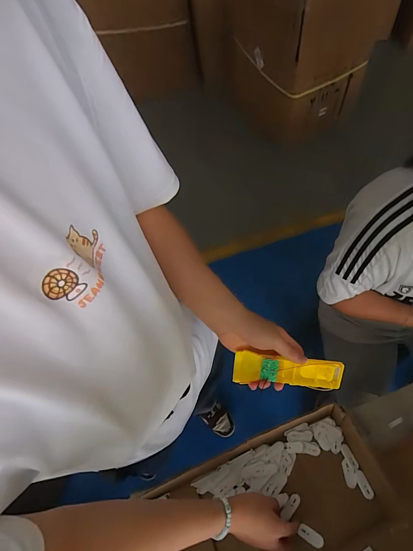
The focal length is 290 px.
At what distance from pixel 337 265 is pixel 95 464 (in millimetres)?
532

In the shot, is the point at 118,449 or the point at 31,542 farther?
the point at 118,449

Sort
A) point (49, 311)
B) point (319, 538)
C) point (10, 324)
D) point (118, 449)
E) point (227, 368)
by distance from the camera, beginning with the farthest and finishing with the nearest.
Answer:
point (227, 368) → point (319, 538) → point (118, 449) → point (49, 311) → point (10, 324)

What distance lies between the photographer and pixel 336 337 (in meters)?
0.795

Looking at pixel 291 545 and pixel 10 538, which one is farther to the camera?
pixel 291 545

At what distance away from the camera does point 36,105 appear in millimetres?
206

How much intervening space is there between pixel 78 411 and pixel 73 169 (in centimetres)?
19.2

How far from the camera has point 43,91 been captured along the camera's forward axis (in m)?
0.209

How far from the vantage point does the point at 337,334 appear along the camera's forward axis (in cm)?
79.1

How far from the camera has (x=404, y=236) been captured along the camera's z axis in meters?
0.456

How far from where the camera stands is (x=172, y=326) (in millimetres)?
367

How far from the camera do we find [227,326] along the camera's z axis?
403 millimetres

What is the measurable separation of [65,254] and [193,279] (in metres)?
0.197

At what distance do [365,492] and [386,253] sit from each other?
17.45 inches

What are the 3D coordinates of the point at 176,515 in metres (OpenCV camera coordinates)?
(-0.037, 0.339, 0.380)

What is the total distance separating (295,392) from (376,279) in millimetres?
775

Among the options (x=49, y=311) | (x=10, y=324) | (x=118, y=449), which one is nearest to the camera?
(x=10, y=324)

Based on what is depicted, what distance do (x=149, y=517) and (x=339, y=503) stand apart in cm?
34.4

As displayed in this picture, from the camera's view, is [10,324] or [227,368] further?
[227,368]

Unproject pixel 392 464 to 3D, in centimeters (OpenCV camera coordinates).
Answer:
(37.3, 38.1, 47.7)

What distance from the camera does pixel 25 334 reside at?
216 mm

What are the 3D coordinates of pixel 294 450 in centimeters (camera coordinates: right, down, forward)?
(18.0, 35.6, 52.0)

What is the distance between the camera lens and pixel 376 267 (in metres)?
0.507
